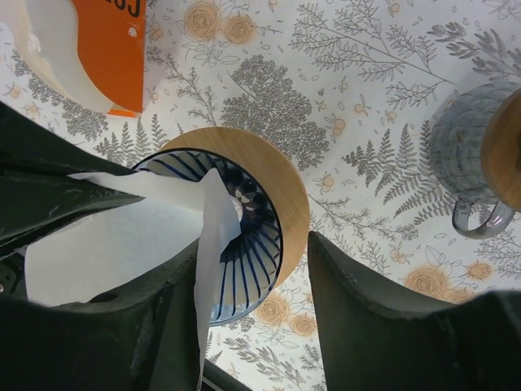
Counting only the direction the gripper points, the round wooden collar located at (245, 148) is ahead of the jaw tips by 71 millimeters.
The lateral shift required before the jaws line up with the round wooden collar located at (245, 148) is 9 millimeters to the left.
